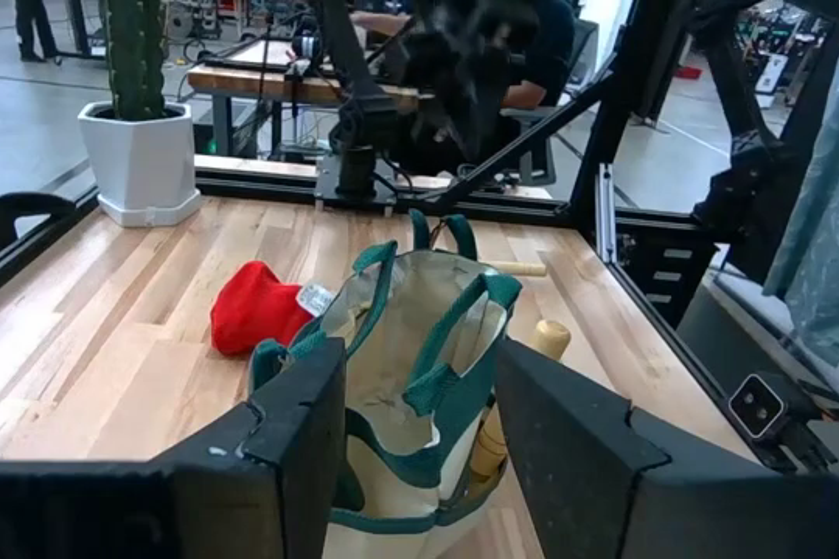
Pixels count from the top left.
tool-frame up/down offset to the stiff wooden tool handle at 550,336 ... Down 4.6 cm
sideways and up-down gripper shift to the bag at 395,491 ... Left 0.2 cm; down 10.9 cm
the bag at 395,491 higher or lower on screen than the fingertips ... Lower
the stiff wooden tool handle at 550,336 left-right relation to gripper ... Right
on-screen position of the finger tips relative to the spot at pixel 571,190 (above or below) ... Below
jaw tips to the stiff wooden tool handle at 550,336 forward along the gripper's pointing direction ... 11.2 cm
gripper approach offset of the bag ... 8.3 cm
